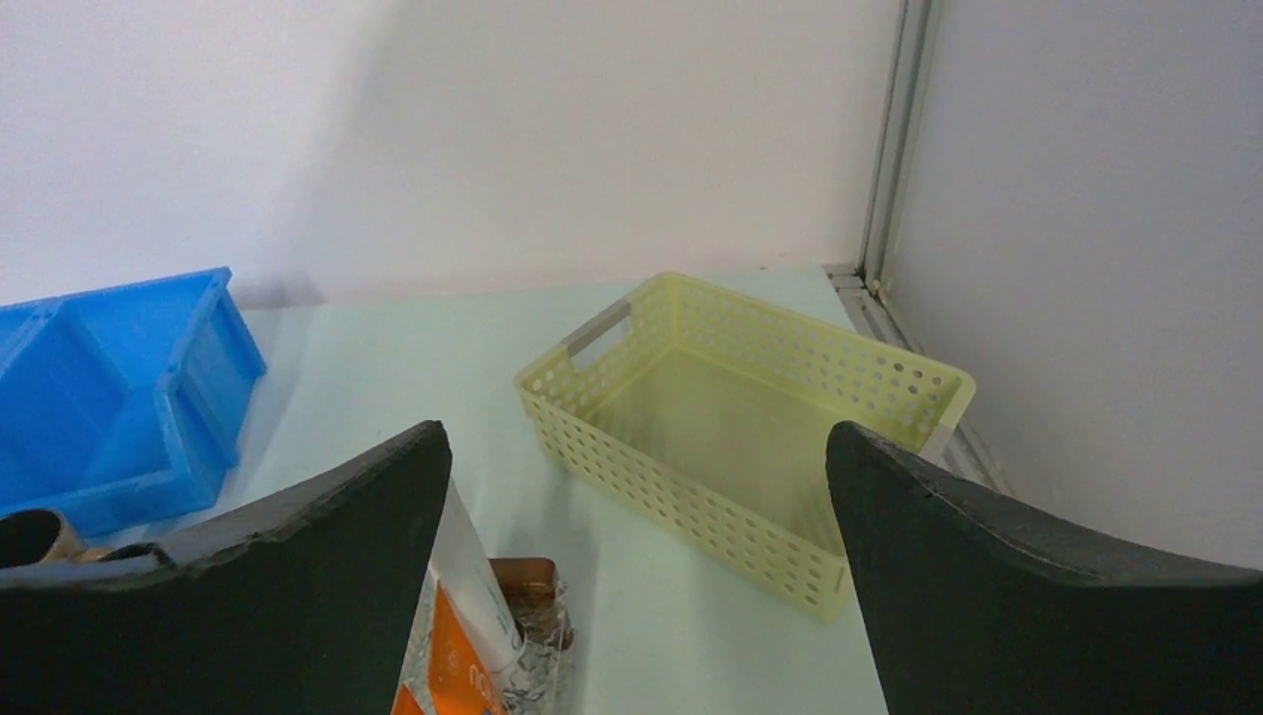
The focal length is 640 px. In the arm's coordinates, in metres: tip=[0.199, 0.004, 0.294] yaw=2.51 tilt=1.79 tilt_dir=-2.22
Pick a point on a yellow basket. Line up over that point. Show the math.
Yellow basket: pixel (690, 395)
Going straight down, the gripper lands: below the picture
Gap right in the picture ~ 0.021 m
Gap up in the picture ~ 0.332 m
Picture right, in the arm's axes = (cos(yaw), sin(yaw)) = (cos(2.51), sin(2.51)) = (-0.807, 0.590)
Picture up, in the arm's axes = (-sin(yaw), cos(yaw)) = (-0.590, -0.807)
Move = gap right * picture right + gap up * picture up = 0.021 * (-0.807, 0.590) + 0.332 * (-0.590, -0.807) = (-0.213, -0.256) m
New position = tip + move = (0.199, 0.004) + (-0.213, -0.256) = (-0.014, -0.252) m
Distance to move = sqrt((-0.213)**2 + (-0.256)**2) = 0.333 m
Lined up already (within 0.02 m)? 0.333 >= 0.02, so no
